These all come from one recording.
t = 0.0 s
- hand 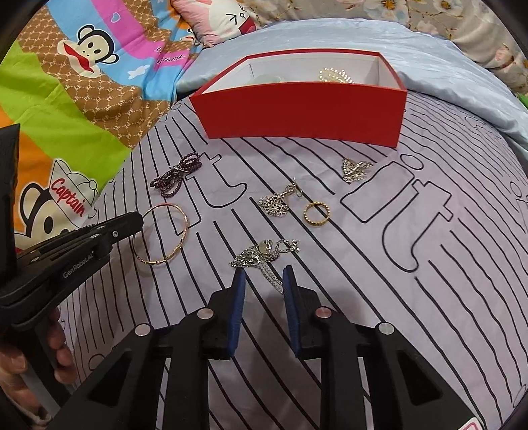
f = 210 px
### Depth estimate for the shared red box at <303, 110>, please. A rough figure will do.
About 18 cm from the camera.

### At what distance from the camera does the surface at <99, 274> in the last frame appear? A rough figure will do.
It's about 18 cm away.

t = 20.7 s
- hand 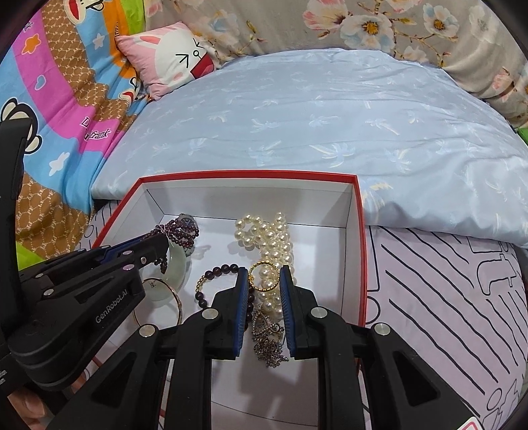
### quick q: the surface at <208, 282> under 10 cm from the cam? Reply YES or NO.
NO

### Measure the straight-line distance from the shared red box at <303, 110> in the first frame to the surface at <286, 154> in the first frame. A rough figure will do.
I'd say 5 cm.

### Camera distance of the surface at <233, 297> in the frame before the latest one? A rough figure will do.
Roughly 9 cm from the viewpoint.

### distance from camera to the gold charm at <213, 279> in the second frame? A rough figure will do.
18 cm, roughly.

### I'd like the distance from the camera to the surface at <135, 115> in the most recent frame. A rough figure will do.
Close to 49 cm.

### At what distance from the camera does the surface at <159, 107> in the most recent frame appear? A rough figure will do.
Maybe 50 cm.

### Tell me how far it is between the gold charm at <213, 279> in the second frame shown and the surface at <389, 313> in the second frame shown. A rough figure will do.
About 16 cm.

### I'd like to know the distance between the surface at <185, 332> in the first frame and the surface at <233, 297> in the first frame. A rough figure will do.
I get 3 cm.

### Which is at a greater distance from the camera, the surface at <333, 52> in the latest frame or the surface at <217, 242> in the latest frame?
the surface at <333, 52> in the latest frame

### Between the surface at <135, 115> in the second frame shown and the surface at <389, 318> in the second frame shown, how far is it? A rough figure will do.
Looks like 72 cm.

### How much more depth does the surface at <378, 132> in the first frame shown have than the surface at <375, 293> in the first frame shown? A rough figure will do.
It's 6 cm deeper.

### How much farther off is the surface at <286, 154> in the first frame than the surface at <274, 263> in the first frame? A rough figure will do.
It's 6 cm deeper.

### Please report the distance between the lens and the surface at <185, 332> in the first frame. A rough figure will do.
The camera is 6 cm from the surface at <185, 332> in the first frame.

